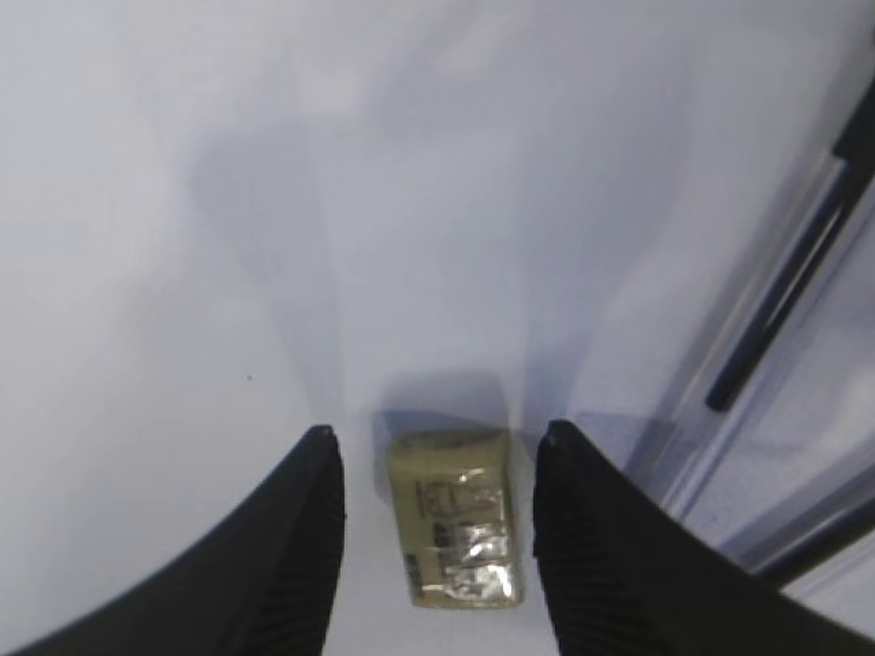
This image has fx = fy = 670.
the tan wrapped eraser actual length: 0.033 metres.
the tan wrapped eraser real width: 0.022 metres.
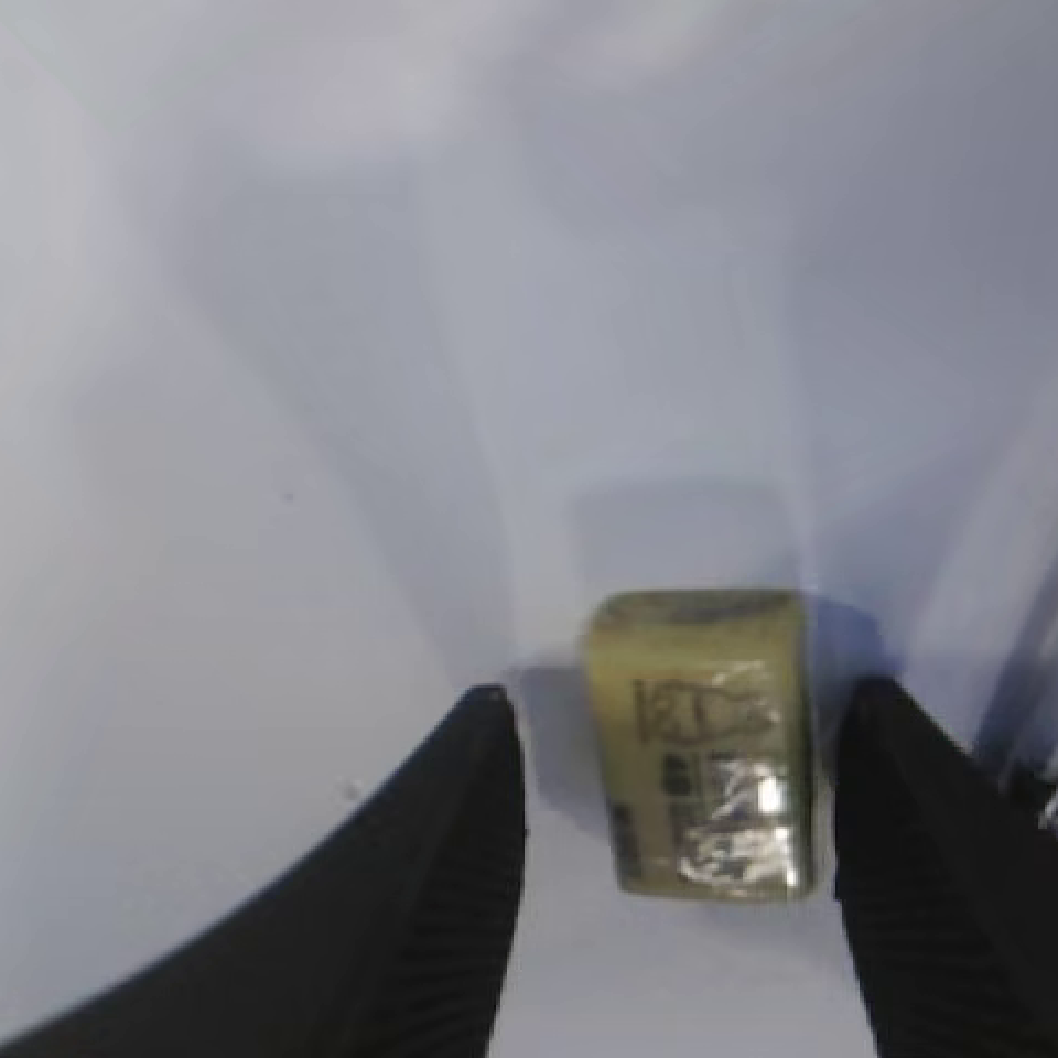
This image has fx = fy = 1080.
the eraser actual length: 0.034 metres.
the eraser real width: 0.023 metres.
